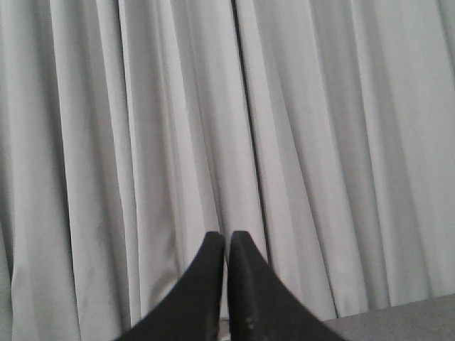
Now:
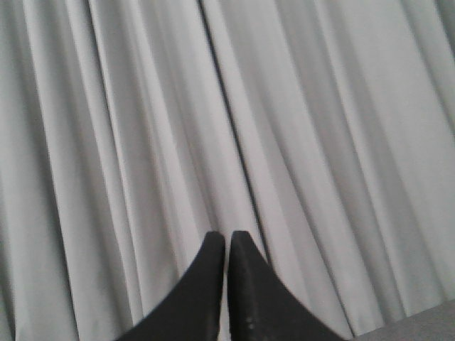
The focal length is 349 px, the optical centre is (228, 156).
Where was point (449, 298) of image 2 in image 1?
[435, 295]
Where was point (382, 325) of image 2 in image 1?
[366, 311]
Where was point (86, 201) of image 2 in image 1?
[94, 153]
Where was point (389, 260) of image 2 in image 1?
[383, 251]
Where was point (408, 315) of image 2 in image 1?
[393, 304]
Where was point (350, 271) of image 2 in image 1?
[344, 256]
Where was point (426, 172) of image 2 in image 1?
[437, 171]
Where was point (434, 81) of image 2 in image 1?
out of view
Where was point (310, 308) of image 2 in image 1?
[299, 285]
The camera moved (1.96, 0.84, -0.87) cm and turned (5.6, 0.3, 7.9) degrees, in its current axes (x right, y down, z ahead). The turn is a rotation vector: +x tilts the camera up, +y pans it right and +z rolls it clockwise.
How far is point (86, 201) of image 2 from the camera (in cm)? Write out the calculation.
In image 1: (94, 153)
Lens distortion: small
Without the rotation = (94, 153) rotated by (-5.6, -0.3, -7.9) degrees = (94, 206)
Disparity in x = 94 - 86 = 8 px, too small to triangulate
Depth ≈ 68.8 cm
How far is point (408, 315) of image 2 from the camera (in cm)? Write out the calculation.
In image 1: (393, 304)
Lens distortion: small
Without the rotation = (393, 304) rotated by (-5.6, -0.3, -7.9) degrees = (420, 320)
Disparity in x = 420 - 408 = 12 px
Pixels from centre = 420 - 228 = 192 px
Depth = (focal length · move right - pixels from centre · move ahead) / disparity = (349 · 1.96 - 192 · (-0.87)) / 12 = (684.04 - (-167.04)) / 12 = 851.08 / 12 = 70.9 cm
